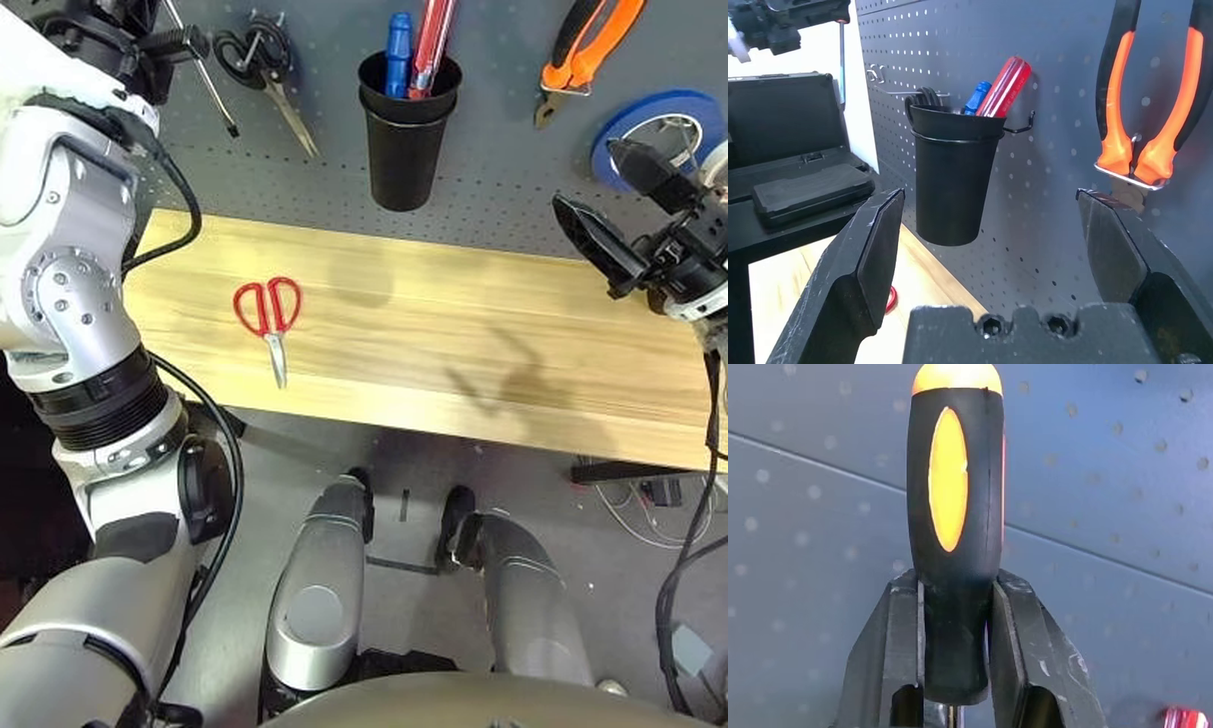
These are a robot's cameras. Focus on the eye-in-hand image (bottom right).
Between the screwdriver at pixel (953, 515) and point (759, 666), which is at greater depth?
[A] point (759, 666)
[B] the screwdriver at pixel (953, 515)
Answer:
[A] point (759, 666)
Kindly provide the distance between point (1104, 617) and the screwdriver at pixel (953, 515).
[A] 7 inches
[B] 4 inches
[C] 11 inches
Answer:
[A] 7 inches
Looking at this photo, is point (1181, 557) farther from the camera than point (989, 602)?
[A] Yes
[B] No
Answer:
[A] Yes
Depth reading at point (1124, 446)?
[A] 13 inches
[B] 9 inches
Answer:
[B] 9 inches
